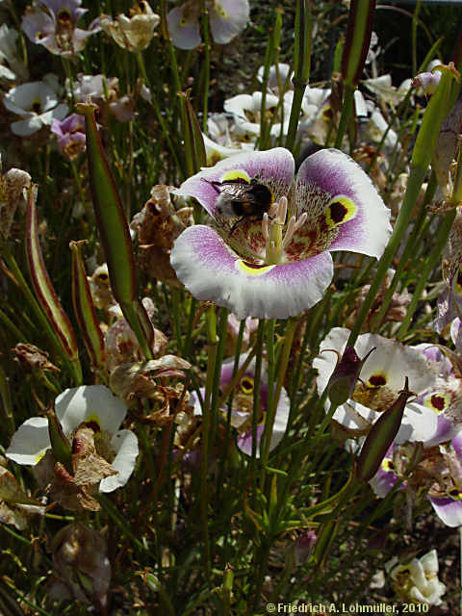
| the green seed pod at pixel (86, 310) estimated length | 42 millimetres |
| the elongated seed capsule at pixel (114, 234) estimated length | 72 millimetres |
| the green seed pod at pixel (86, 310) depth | 302 millimetres |
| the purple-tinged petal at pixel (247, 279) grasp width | 42 millimetres |
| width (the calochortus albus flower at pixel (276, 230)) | 65 millimetres |
